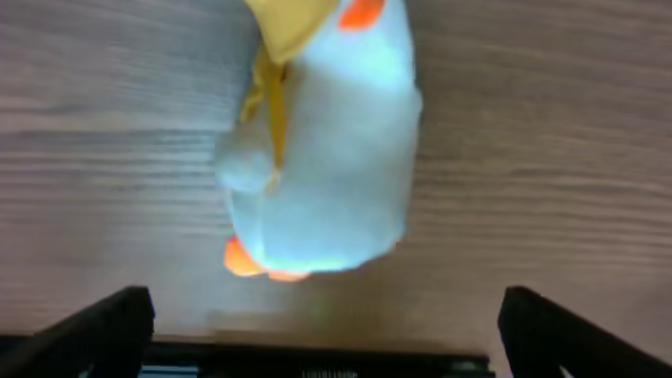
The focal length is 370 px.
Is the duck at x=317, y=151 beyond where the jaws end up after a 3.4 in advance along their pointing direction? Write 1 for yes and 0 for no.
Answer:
0
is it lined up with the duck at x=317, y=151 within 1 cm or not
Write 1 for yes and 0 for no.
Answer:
0
